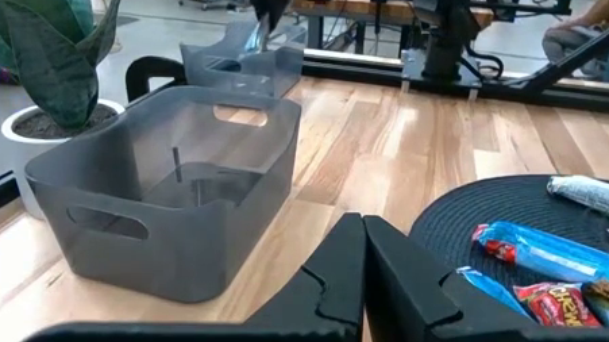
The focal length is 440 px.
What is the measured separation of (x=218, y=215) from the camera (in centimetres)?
27.7

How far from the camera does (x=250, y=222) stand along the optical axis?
0.330 meters

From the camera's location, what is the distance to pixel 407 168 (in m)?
0.479

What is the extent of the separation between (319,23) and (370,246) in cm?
189.4

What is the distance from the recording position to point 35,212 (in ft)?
1.267

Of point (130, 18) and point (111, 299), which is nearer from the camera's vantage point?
point (111, 299)

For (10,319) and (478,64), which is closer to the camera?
(10,319)

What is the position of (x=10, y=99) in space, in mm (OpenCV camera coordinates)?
(-1897, -464, 2904)

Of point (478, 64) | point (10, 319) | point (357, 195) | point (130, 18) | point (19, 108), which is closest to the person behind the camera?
point (10, 319)

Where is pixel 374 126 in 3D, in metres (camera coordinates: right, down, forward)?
(0.095, -0.060, 0.581)

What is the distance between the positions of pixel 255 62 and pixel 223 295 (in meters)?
0.400

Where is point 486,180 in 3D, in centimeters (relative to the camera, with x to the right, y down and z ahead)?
(19.3, 1.0, 45.1)

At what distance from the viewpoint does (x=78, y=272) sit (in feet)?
1.059

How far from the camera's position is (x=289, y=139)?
15.29 inches

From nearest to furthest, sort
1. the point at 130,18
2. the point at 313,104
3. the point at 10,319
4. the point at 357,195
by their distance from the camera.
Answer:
the point at 10,319, the point at 357,195, the point at 313,104, the point at 130,18

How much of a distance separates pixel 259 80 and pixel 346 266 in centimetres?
58.2

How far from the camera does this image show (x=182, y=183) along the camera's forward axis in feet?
1.458

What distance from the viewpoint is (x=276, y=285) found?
0.321 m

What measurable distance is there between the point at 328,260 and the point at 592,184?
41.4 centimetres

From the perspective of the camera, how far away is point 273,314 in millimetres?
60

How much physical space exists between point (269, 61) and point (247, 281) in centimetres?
40.0

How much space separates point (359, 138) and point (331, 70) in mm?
259

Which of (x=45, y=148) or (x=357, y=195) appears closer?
(x=45, y=148)
